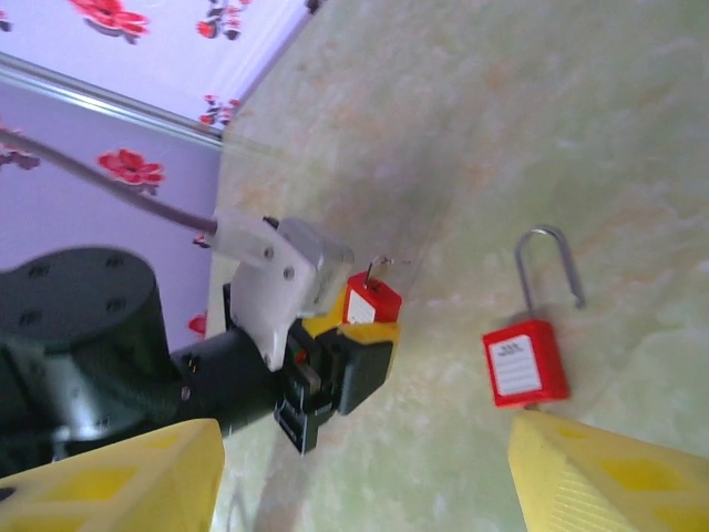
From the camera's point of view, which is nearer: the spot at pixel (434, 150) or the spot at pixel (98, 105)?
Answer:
spot at pixel (434, 150)
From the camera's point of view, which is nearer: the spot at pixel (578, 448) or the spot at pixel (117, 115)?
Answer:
spot at pixel (578, 448)
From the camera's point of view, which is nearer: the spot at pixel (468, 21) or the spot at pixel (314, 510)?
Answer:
spot at pixel (468, 21)
